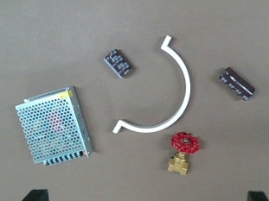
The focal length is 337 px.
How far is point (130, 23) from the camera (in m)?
0.603
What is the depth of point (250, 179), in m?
0.628
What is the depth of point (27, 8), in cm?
60.7
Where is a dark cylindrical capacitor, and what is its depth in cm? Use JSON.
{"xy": [236, 82], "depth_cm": 58.5}
